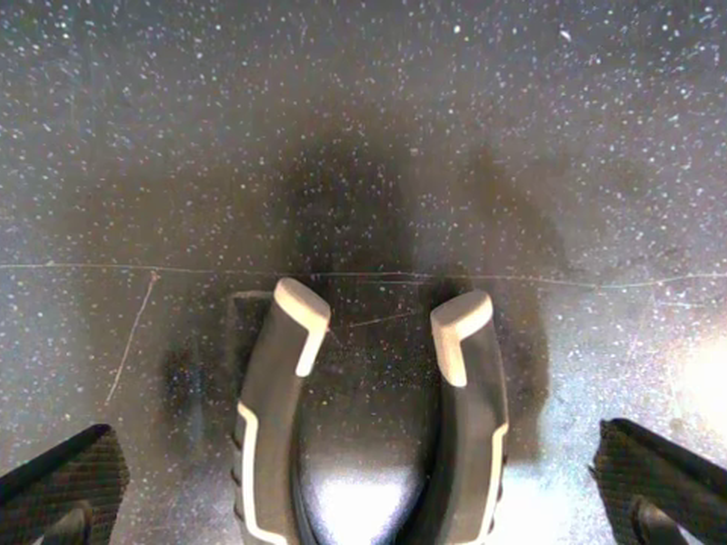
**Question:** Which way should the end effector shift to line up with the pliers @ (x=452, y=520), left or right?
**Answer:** Right.

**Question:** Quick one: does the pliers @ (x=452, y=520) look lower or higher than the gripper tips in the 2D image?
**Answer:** Lower.

